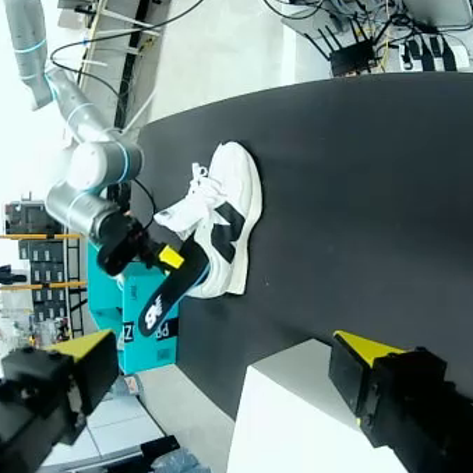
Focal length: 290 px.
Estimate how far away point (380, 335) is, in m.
0.338
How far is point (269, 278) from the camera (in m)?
0.501
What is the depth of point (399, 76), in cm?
30.1
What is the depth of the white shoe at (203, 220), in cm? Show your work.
Actual size ≈ 17.0 cm
Edges: (156, 220), (257, 220)
Size in the image = 257 − 156 = 101 px
Depth = focal length × actual size / size in the image = 290 × 17.0 / 101 = 48.8 cm
